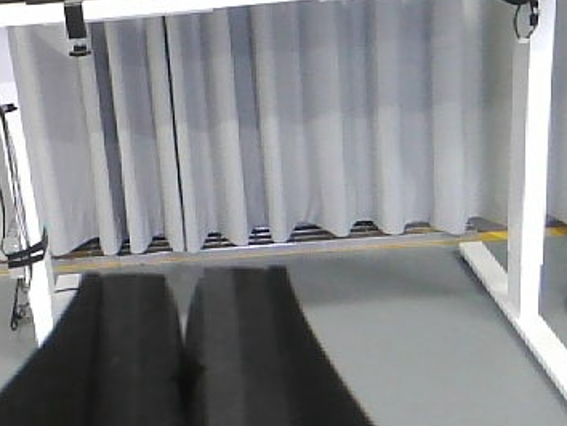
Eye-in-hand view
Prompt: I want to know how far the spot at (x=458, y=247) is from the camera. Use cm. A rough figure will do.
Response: Approximately 220 centimeters.

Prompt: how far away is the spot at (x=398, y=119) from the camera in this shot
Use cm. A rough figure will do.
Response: Roughly 211 centimeters.

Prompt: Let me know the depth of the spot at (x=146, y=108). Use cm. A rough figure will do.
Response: Estimated at 201 centimeters.

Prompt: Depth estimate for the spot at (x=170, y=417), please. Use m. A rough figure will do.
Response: It's 0.09 meters away.

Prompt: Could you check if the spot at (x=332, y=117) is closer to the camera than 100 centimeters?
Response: No

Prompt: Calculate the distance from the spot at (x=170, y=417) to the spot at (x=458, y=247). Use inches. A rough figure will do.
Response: I'd say 85 inches.

